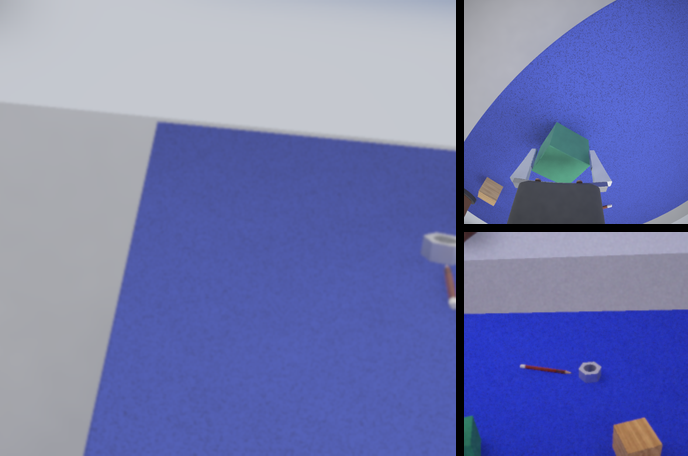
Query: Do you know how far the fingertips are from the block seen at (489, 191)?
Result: 22.8 cm
